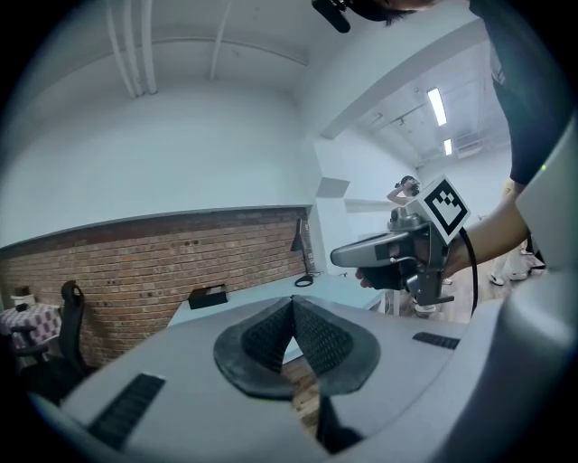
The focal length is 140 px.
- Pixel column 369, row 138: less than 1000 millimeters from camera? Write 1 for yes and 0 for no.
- 0
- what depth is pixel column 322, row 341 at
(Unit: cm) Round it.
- 7 centimeters.
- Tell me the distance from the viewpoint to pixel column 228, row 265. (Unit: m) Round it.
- 1.04 meters.
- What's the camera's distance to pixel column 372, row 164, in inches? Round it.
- 83 inches.
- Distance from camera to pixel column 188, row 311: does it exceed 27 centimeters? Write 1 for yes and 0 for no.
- 1
